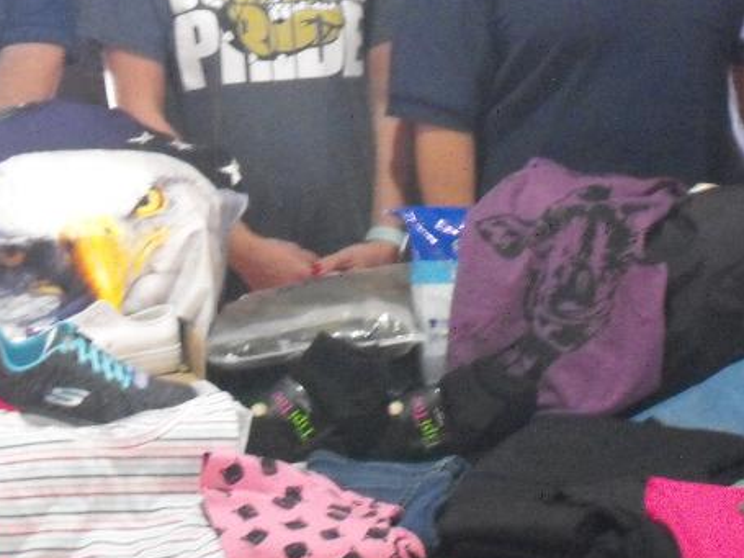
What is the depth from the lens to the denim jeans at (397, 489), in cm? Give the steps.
Edge pixels: (307, 460), (436, 549)
True span parallel to the image plane ≈ 17.4 cm
Apparent span = sqrt((436 - 307)^2 + (549 - 460)^2) = 157 px
Focal length ≈ 1900 px
Depth = focal length * true span / apparent span = 1900 * 17.4 / 157 = 210.6 cm
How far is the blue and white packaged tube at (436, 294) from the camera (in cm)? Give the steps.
Edge pixels: (436, 207), (426, 381)
True span parallel to the image plane ≈ 22.0 cm
Apparent span = sqrt((436 - 426)^2 + (381 - 207)^2) = 174 px
Depth = focal length * true span / apparent span = 1900 * 22.0 / 174 = 240.2 cm
